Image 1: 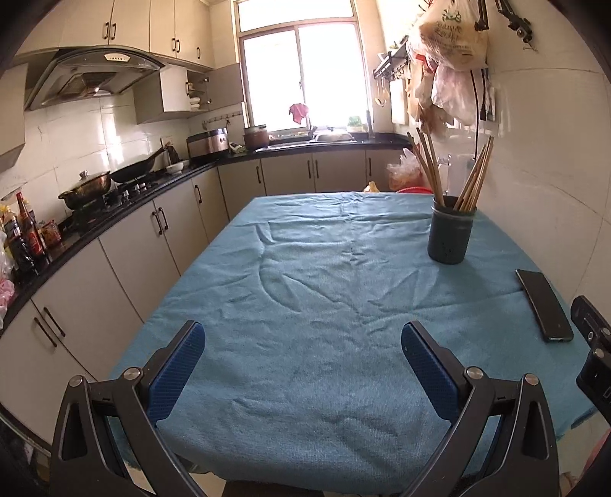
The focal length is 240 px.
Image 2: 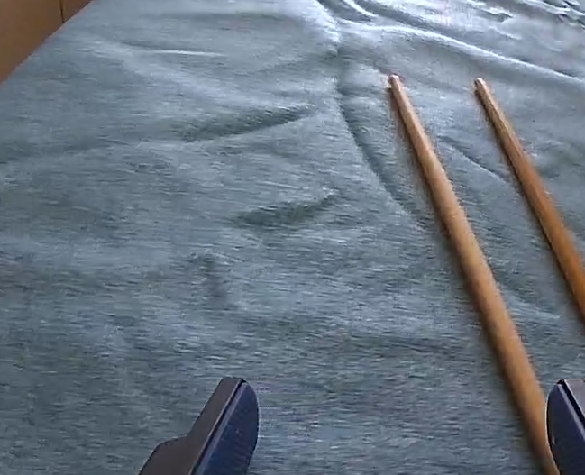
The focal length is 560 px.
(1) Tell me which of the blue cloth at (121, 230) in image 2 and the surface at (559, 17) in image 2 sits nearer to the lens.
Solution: The blue cloth at (121, 230) in image 2
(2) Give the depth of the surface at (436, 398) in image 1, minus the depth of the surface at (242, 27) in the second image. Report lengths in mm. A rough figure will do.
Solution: -201 mm
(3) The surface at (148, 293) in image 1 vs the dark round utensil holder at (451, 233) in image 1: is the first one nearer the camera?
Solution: No
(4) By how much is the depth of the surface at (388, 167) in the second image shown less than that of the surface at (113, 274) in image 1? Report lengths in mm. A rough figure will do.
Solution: 532 mm
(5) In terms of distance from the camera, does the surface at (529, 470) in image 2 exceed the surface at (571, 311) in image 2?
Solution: No
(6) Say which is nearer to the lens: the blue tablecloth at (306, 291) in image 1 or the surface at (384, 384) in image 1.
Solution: The surface at (384, 384) in image 1
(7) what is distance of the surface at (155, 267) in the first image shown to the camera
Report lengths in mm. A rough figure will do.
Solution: Approx. 1017 mm
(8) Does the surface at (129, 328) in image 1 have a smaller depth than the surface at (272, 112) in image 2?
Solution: No
